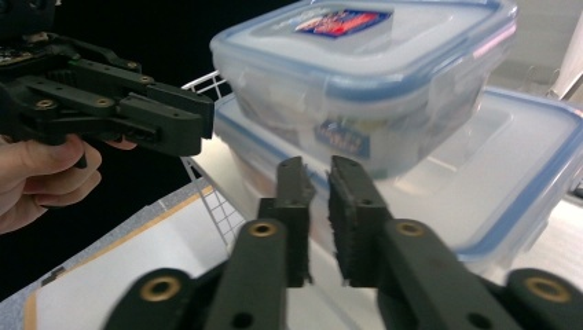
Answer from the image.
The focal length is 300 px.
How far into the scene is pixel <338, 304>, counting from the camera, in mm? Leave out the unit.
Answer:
157
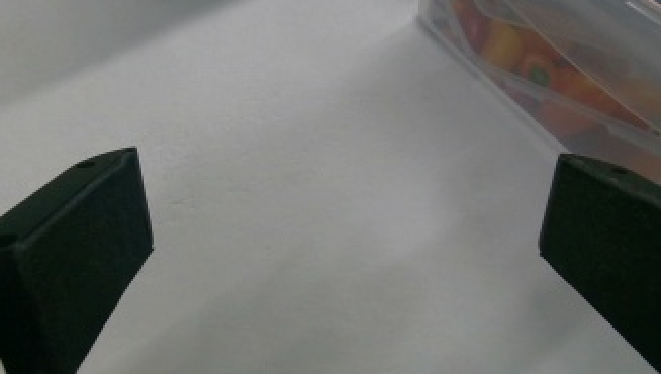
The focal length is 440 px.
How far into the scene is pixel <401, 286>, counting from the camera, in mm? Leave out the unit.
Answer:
129
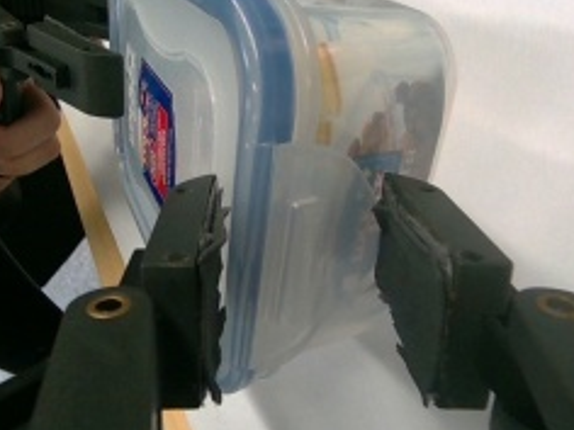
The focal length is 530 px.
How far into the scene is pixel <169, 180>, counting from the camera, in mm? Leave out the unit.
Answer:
164
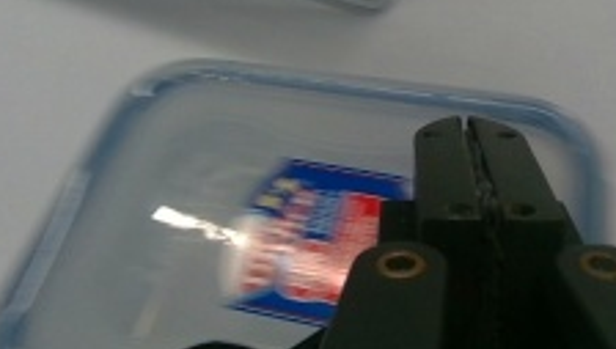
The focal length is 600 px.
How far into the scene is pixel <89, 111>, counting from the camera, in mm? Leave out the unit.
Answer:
240
